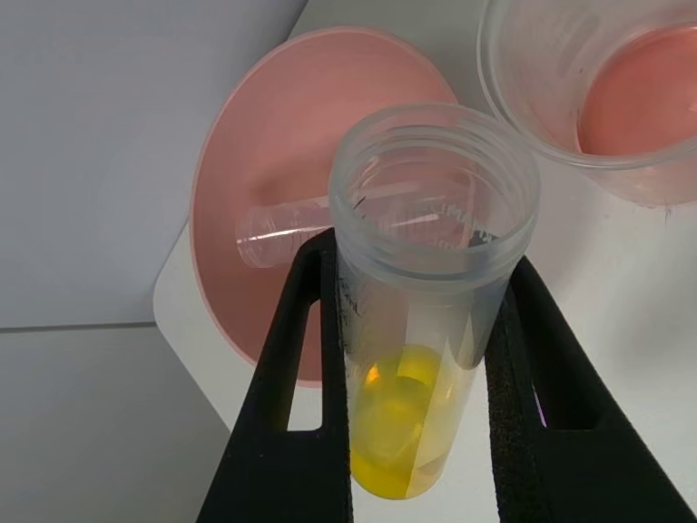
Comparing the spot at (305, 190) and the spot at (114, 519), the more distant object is the spot at (114, 519).
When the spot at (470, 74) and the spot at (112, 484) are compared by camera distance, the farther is the spot at (112, 484).
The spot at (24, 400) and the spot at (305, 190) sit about 10.0 inches from each other.
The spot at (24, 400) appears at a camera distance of 15.8 inches.
